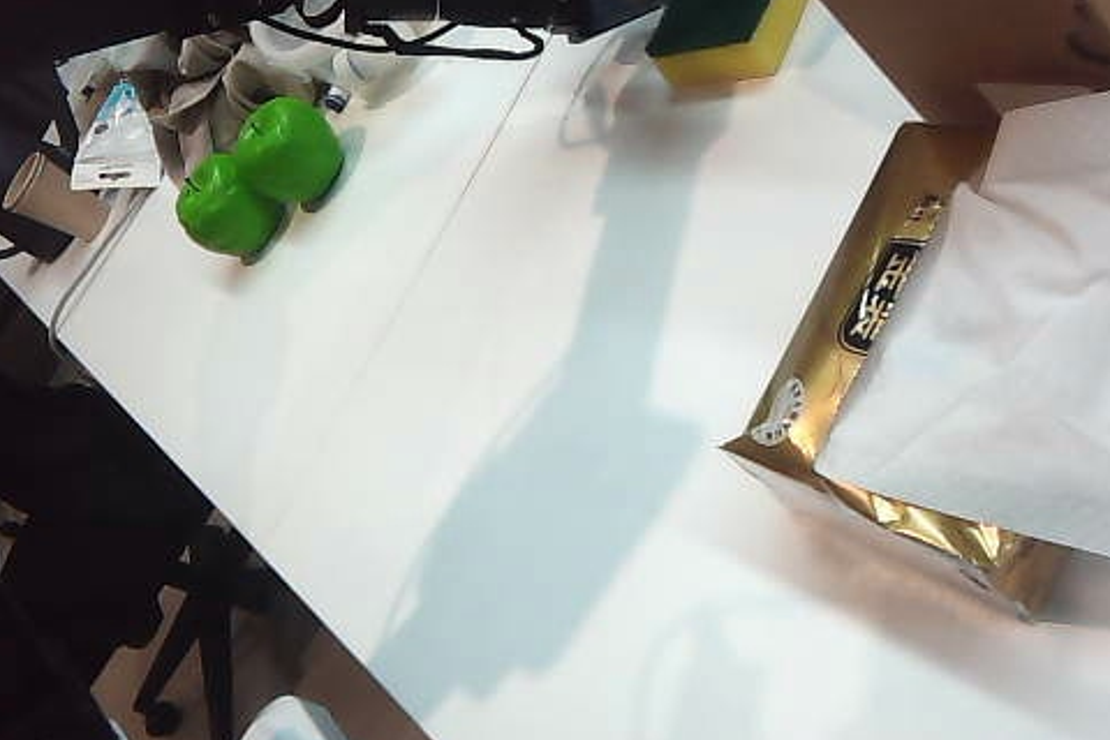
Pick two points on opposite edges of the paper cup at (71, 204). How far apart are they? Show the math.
True size ≈ 11.7 cm
Endpoints: (14, 176), (105, 221)
Apparent size = sqrt((105 - 14)^2 + (221 - 176)^2) = 102 px
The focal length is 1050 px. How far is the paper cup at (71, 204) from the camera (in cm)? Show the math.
Depth = focal length * true size / apparent size = 1050 * 11.7 / 102 = 120.4 cm
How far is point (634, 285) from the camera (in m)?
0.521
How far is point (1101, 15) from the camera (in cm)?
27.3
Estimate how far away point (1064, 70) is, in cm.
30.1
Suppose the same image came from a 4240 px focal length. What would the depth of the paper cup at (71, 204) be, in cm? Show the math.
Depth = focal length * true size / apparent size = 4240 * 11.7 / 102 = 486.4 cm
